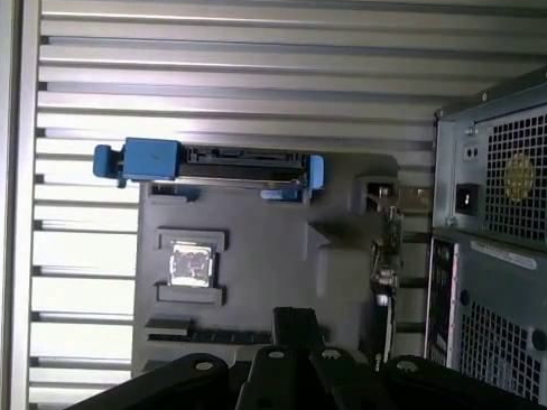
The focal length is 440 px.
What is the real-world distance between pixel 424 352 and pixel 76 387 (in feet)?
0.99

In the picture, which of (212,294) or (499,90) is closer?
(499,90)

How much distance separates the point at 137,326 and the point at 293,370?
0.30 metres

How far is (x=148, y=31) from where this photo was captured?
1.212ft

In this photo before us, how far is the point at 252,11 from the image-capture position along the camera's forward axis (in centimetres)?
37.1

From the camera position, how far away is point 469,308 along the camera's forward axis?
30.9 centimetres

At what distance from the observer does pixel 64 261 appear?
0.38 meters

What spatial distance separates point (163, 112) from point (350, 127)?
6.32 inches

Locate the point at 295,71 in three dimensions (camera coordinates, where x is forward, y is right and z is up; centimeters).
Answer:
(37.5, 1.9, 11.5)

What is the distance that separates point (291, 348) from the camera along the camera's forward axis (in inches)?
4.69

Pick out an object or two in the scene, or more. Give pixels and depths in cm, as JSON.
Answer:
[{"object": "grey holder", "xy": [275, 248], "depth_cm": 37.4}, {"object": "ram", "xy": [209, 334], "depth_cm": 36.9}]

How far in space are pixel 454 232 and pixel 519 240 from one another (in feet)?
0.22

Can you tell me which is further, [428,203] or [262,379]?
[428,203]

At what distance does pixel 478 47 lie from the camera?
37.8cm

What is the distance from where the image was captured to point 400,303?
15.30 inches

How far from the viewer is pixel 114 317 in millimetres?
381

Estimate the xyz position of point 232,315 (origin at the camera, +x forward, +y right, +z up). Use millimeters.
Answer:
(375, -35, -92)
